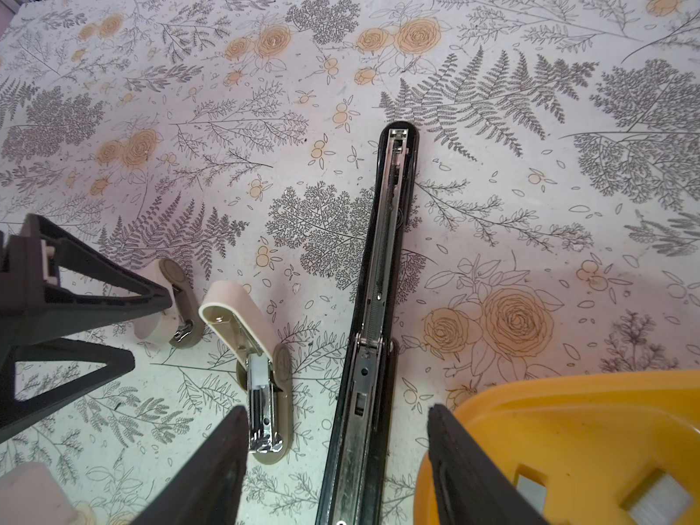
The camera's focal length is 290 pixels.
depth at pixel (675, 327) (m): 0.167
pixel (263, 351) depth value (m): 0.183
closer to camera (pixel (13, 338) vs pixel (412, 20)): pixel (13, 338)
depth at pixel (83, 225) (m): 0.280
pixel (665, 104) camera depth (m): 0.201
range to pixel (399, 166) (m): 0.196
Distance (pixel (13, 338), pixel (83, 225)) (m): 0.216
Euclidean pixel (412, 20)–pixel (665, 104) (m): 0.198
